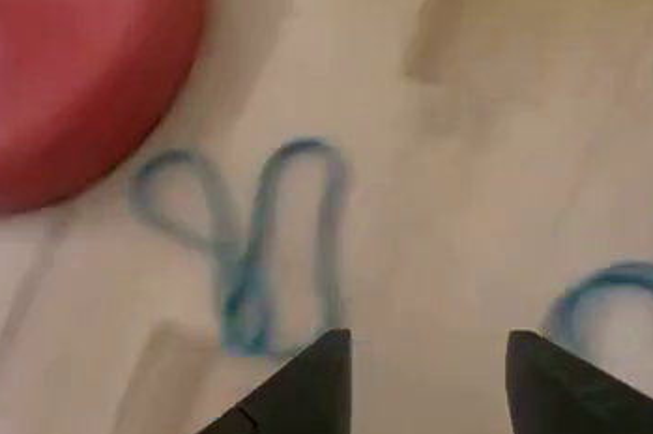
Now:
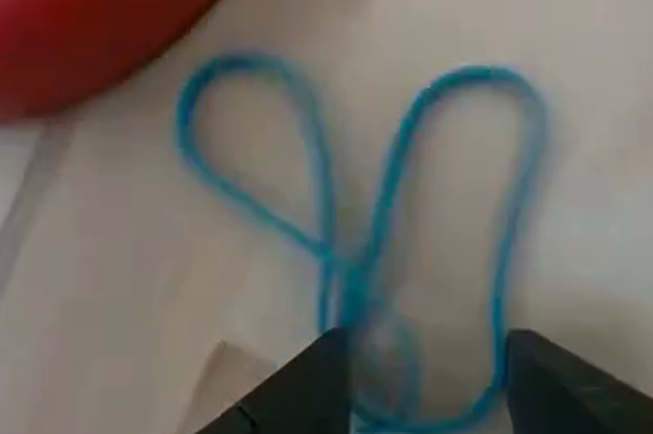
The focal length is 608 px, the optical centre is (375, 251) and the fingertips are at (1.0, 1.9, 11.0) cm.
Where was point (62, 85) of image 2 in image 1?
[70, 179]
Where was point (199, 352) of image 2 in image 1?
[146, 329]
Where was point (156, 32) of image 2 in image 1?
[119, 141]
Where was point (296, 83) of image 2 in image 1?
[201, 163]
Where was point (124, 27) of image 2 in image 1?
[100, 138]
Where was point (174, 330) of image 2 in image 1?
[131, 317]
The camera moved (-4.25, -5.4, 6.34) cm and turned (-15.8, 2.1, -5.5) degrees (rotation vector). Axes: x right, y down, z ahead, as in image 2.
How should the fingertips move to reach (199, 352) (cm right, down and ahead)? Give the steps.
Match in image 1: (146, 329)
Lens distortion: small
With the camera's turn undone = (146, 329) rotated by (15.8, -2.1, 5.5) degrees = (120, 136)
Parallax in y = 136 - 352 = -216 px
Pixels from centre = 136 - 251 = -115 px
Depth = (focal length * move down - pixels from centre * move ahead) / parallax = (608 * (-5.4) - (-115) * 6.34) / (-216) = (-3283.2 - (-729.1)) / (-216) = -2554.1 / (-216) = 11.8 cm
Right of the camera = (x - centre x) * depth / focal length = (199 - 375) * 11.8 / 608 = -3.4 cm
Down from the camera = (y - centre y) * depth / focal length = (352 - 251) * 11.8 / 608 = 2.0 cm
Offset = (right, down, depth) - fingertips = (-3.4, 2.0, 11.8) - (1.0, 1.9, 11.0) = (-4.4, 0.1, 0.8) cm
If I closed now, would that point be between the fingertips? maybe
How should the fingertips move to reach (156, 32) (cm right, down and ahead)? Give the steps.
Match in image 1: (119, 141)
Lens distortion: small
With the camera's turn undone = (119, 141) rotated by (15.8, -2.1, 5.5) degrees = (86, -79)
Parallax in y = -79 - 32 = -111 px
Pixels from centre = -79 - 251 = -330 px
Depth = (focal length * move down - pixels from centre * move ahead) / parallax = (608 * (-5.4) - (-330) * 6.34) / (-111) = (-3283.2 - (-2092.2)) / (-111) = -1191 / (-111) = 10.7 cm
Right of the camera = (x - centre x) * depth / focal length = (156 - 375) * 10.7 / 608 = -3.9 cm
Down from the camera = (y - centre y) * depth / focal length = (32 - 251) * 10.7 / 608 = -3.9 cm
Offset = (right, down, depth) - fingertips = (-3.9, -3.9, 10.7) - (1.0, 1.9, 11.0) = (-4.9, -5.8, -0.3) cm
If I closed now, would that point be between the fingertips? no
